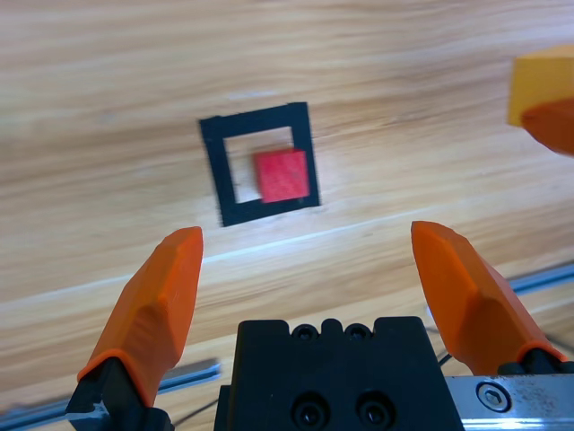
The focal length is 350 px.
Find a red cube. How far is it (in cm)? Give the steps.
Location: (282, 170)
Edges: (258, 179), (307, 171)
Apparent size = √((307 − 258)² + (179 − 171)²) = 50 px
Physical size ≈ 4.4 cm
Depth = focal length × physical size ÷ apparent size = 350 × 4.4 ÷ 50 = 30.8 cm
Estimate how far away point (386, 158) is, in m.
0.359
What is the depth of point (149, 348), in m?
0.097
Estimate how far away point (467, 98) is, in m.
0.359
